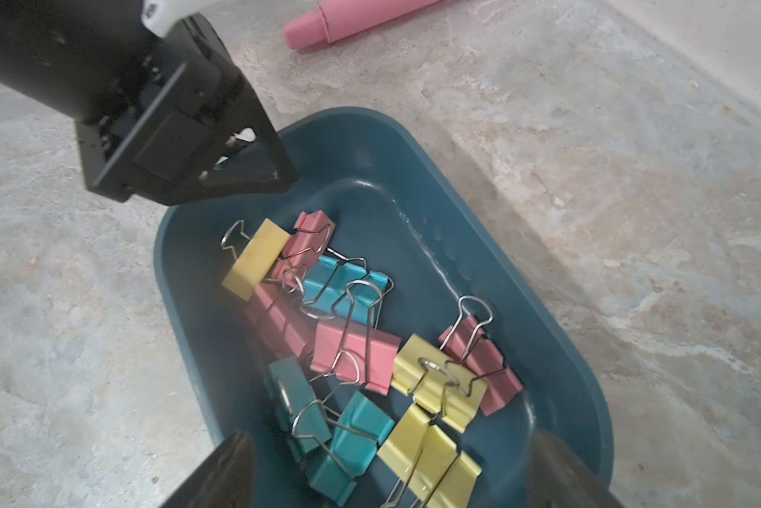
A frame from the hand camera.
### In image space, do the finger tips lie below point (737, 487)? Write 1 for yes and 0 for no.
0.

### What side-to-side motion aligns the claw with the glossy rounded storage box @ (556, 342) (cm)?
8.0 centimeters right.

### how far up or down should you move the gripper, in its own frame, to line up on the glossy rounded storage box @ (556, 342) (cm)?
4.0 centimeters down.

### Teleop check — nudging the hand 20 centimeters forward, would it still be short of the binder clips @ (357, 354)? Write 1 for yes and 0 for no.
0

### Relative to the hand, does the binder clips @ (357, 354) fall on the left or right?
Left.

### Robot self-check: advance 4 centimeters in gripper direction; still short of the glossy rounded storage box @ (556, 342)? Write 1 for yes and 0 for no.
1

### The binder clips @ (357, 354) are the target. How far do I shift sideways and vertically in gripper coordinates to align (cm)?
2.2 centimeters left / 8.2 centimeters down.

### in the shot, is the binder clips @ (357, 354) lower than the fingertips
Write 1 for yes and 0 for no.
0.

